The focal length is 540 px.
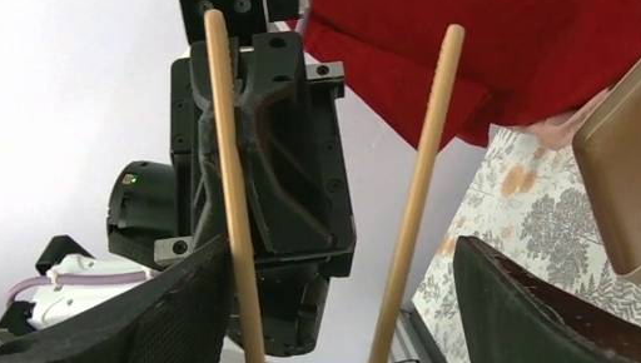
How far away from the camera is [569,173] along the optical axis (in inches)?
21.83

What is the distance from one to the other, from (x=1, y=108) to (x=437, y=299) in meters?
0.659

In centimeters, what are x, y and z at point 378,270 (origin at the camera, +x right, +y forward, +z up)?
(9.4, 85.6, -14.2)

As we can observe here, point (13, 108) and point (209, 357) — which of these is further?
point (13, 108)

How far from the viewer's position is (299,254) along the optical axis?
20.3cm

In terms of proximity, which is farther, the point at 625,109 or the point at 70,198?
the point at 70,198

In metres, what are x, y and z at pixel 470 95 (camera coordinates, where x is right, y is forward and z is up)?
(0.156, 0.555, 0.089)

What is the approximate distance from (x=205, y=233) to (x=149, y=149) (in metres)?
0.653

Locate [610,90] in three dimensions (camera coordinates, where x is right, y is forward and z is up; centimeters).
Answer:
(28.7, 51.8, 9.0)

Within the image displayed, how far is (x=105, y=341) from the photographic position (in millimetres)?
77

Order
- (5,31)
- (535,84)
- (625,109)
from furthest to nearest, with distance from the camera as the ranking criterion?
(5,31), (535,84), (625,109)

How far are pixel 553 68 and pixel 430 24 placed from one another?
0.482 ft

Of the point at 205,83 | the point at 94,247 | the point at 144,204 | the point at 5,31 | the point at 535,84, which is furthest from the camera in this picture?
the point at 94,247

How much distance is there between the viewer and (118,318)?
88mm

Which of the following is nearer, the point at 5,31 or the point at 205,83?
the point at 205,83

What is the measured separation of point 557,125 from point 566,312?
1.710 feet

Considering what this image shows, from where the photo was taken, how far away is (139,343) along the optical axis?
3.27 inches

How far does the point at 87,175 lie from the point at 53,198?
0.060m

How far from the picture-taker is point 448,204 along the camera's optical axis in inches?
32.81

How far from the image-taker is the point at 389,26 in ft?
1.899

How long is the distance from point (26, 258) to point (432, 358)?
0.601 m

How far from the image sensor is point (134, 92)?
77.7 cm

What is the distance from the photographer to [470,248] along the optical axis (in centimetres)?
13.2
